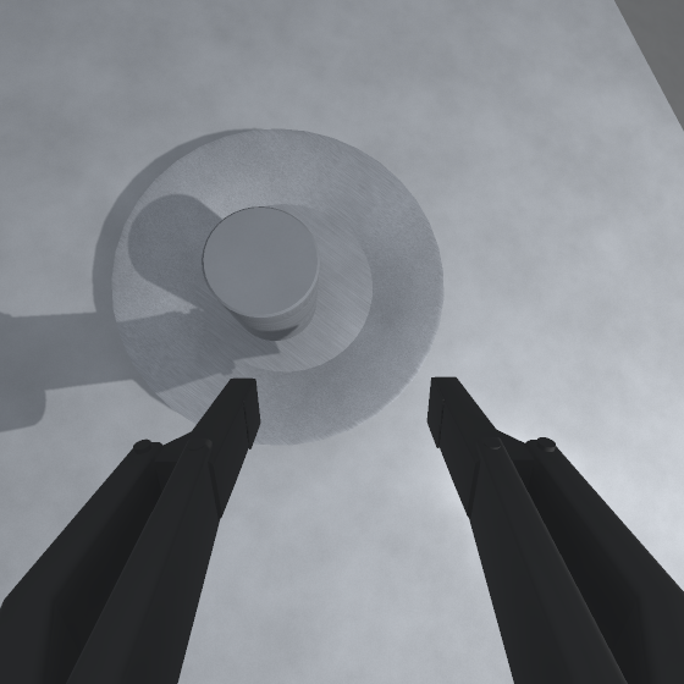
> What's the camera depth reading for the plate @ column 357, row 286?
0.245 m.
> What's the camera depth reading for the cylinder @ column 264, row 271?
0.165 m.
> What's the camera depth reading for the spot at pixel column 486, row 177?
0.272 m.
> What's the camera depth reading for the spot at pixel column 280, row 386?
0.226 m.
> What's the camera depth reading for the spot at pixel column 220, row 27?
0.270 m.
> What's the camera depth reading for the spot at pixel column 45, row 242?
0.234 m.
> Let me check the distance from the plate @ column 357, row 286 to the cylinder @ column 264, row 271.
0.093 m.
